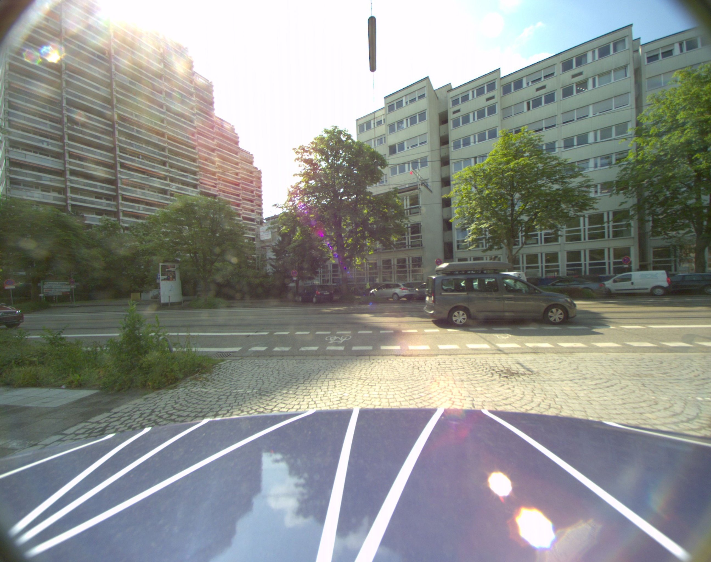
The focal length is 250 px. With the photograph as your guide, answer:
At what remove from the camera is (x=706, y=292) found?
15480 millimetres

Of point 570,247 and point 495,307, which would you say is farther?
point 570,247

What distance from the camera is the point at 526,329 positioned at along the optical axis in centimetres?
752

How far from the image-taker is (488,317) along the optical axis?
738 centimetres

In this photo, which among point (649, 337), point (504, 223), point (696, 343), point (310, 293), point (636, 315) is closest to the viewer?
point (696, 343)

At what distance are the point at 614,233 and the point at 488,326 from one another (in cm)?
2777

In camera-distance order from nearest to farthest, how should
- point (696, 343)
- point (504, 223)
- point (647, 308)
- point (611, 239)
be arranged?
point (696, 343) < point (647, 308) < point (504, 223) < point (611, 239)

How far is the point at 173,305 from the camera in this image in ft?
73.5

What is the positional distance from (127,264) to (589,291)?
169 ft

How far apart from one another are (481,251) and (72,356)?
107ft

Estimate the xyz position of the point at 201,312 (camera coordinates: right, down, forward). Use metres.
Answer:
(-10.60, 1.97, 17.01)

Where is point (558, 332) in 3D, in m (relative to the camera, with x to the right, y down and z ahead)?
(5.68, 1.37, 7.05)

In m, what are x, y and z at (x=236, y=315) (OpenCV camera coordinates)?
(-7.03, 1.85, 14.58)

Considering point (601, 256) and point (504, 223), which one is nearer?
point (504, 223)

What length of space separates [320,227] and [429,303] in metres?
12.1

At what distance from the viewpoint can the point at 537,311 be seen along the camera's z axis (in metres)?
7.27

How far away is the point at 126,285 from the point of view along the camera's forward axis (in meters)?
37.0

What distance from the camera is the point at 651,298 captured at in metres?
13.4

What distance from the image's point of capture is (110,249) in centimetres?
3731

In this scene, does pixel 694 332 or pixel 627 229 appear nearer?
pixel 694 332

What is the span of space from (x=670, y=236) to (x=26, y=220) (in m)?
62.5

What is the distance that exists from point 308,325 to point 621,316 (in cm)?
1141

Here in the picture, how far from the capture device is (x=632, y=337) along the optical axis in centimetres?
617
